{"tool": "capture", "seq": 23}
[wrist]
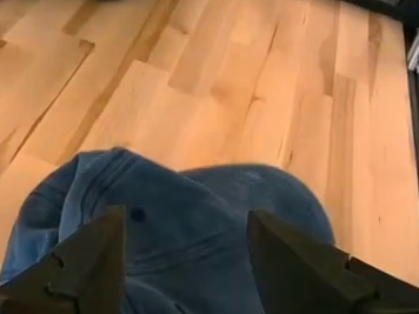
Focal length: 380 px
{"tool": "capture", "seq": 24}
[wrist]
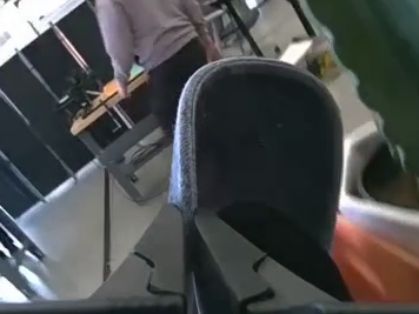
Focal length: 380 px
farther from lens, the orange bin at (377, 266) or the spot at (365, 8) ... the orange bin at (377, 266)
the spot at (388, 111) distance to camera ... 23.5 cm
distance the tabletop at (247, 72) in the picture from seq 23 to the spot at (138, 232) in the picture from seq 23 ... 25.5 cm
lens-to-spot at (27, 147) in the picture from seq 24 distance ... 365.2 cm
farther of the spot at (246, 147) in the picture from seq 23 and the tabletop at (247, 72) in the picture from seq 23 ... the tabletop at (247, 72) in the picture from seq 23
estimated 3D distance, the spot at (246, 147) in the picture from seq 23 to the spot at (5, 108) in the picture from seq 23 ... 22.7 cm
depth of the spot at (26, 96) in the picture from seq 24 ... 350.3 cm
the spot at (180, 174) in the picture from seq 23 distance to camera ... 26.4 cm
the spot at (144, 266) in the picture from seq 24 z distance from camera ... 6.8 cm
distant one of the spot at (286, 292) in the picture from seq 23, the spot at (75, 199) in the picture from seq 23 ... the spot at (75, 199) in the picture from seq 23
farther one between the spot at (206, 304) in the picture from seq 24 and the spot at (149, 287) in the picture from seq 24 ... the spot at (206, 304) in the picture from seq 24
